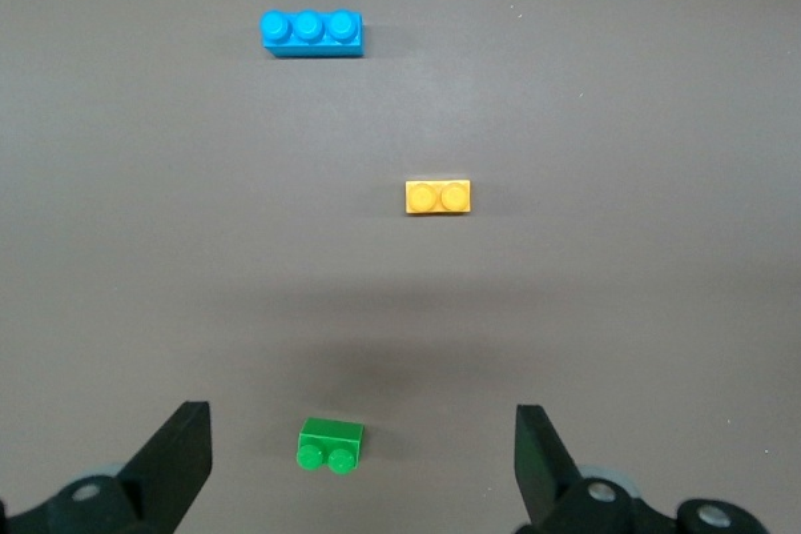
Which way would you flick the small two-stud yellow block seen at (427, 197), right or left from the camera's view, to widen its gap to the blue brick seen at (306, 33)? right
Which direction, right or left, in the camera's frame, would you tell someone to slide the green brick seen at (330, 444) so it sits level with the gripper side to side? right
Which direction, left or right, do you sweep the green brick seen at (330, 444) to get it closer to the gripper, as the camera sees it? right
